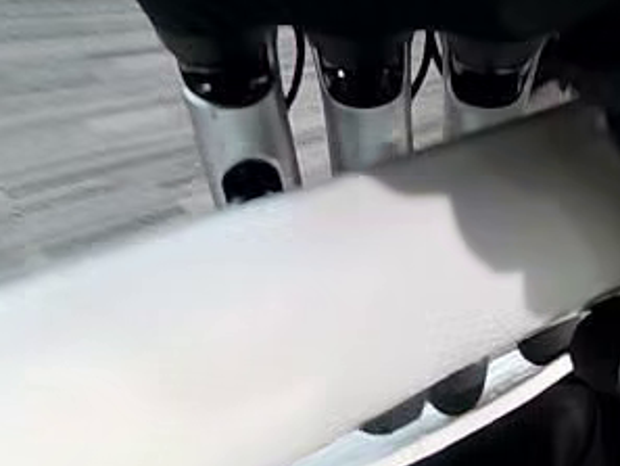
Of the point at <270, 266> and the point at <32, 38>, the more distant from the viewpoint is the point at <32, 38>.
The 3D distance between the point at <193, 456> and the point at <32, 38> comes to 82 centimetres.
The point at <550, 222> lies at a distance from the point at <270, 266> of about 4 centimetres.
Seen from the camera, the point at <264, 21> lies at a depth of 8 centimetres.
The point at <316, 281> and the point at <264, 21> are 3 centimetres apart.
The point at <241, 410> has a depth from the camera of 7 centimetres.
